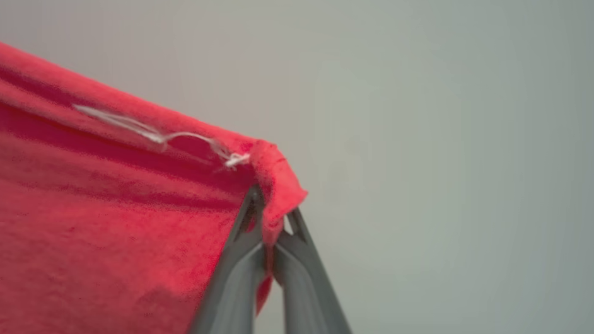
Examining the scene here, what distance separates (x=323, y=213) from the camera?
8.71 inches

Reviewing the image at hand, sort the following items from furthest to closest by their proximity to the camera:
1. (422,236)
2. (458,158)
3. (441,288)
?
(441,288) > (422,236) > (458,158)

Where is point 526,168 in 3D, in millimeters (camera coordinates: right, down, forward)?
(142, 1, 208)

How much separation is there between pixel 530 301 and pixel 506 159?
0.416 ft

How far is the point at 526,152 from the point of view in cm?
20.3

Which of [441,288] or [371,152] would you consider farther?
[441,288]

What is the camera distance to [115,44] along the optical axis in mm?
175

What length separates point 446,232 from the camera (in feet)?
0.747

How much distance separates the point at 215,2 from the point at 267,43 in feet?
0.119

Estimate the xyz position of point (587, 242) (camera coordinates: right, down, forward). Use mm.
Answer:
(199, 52, 230)

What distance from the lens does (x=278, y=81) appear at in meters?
0.186

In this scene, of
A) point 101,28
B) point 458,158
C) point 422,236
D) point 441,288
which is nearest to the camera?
point 101,28

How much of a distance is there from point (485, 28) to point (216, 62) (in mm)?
149

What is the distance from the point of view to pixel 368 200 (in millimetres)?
218

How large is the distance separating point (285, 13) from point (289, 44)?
16 millimetres

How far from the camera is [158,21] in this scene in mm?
171

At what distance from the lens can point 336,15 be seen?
0.565 feet

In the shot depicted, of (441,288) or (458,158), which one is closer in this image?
(458,158)

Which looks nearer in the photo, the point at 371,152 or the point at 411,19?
the point at 411,19

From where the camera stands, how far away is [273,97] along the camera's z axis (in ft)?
0.621

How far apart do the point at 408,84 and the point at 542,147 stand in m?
0.092

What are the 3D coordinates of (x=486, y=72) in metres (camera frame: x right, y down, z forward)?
(0.105, -0.053, 0.185)
